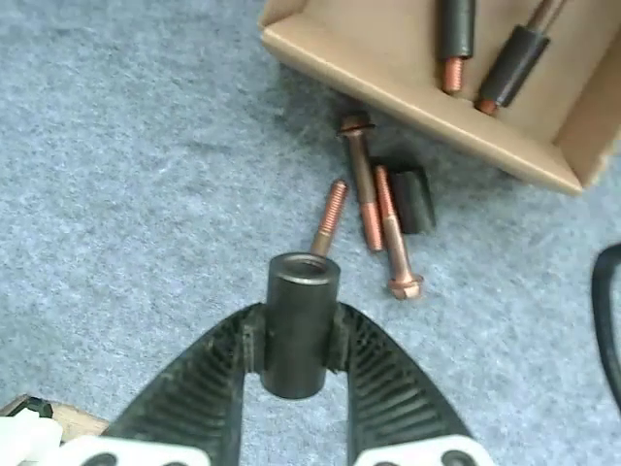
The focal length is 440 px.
In this image, which is closer: the cardboard box at 388,58 or the upright dark sleeve at 299,292? -> The upright dark sleeve, it seems.
how far away is the surface at 16,172 from the camera in this shot -> Close to 24.7 cm.
Please estimate how far the carpet at 117,146 lies from the surface at 357,272. -> I'd say 15.0 cm.
